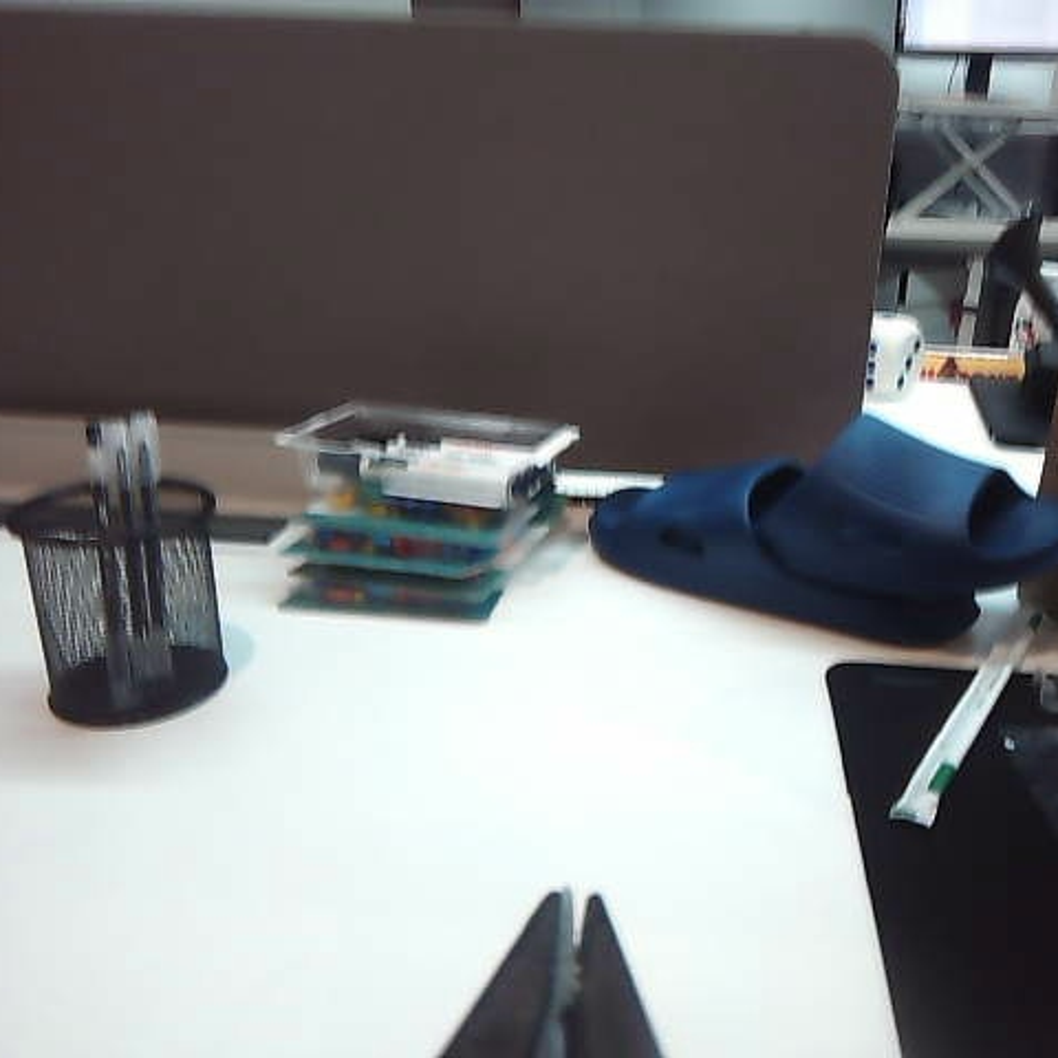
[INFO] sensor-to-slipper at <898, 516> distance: 575 millimetres
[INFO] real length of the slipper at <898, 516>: 140 millimetres
